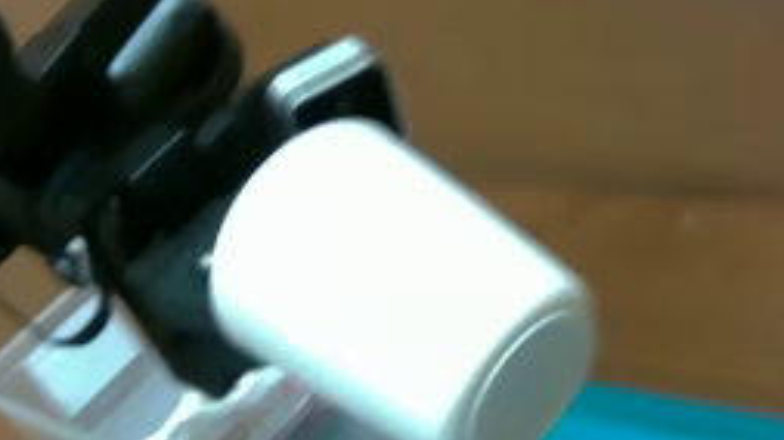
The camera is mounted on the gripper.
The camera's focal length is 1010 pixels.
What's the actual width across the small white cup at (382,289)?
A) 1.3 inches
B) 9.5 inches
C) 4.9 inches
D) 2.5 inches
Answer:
D) 2.5 inches
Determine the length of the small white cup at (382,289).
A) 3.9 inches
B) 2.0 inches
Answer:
A) 3.9 inches
